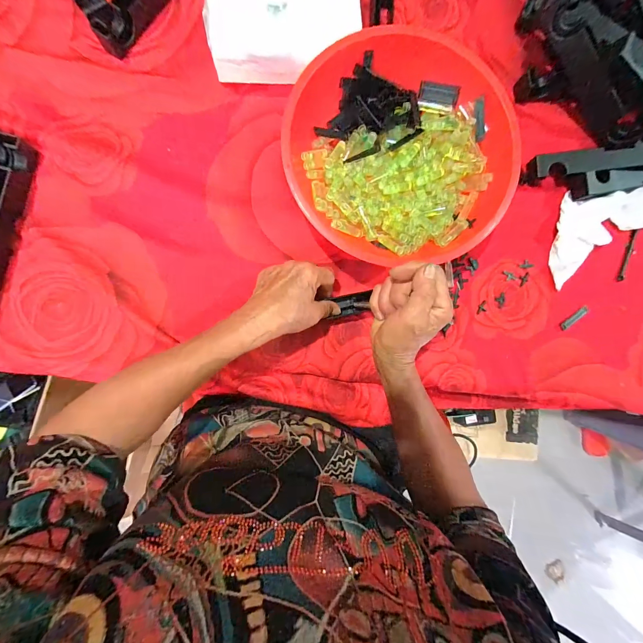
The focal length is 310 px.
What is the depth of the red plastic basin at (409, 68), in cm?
34.9
